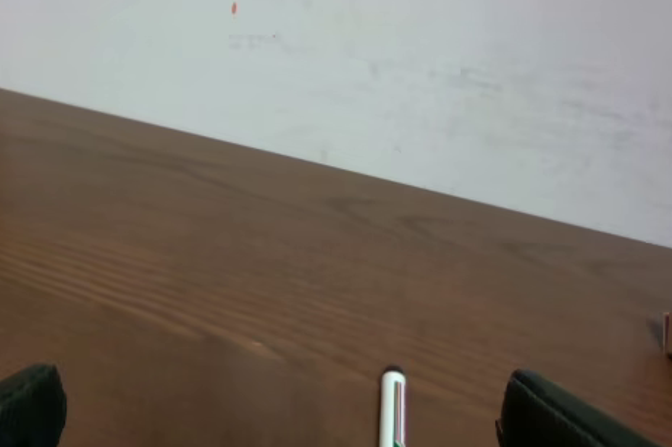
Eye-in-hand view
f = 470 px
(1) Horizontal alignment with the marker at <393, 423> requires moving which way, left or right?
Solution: right
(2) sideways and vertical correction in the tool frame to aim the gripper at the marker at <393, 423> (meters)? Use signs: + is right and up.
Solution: [0.069, -0.157]
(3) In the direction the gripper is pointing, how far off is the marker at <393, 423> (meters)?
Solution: 0.129
